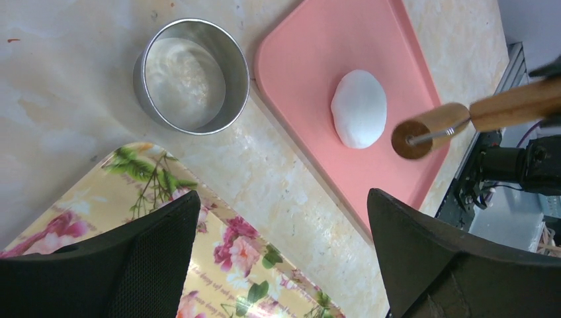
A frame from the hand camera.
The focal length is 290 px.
<question>Which is farther from the fingertips of the gripper in this image, the dough or the pin?</question>
<answer>dough</answer>
<question>To reach the pink board at [317, 40] in this image, which way should the pin go vertically?</question>
<answer>up</answer>
<question>In terms of horizontal position, is the pink board at [317, 40] to the right of the gripper?</question>
<answer>Yes</answer>
<question>The pin is where the pink board at [317, 40] needs to go. Does it have to move closer to the camera or farther from the camera?</question>
<answer>closer</answer>
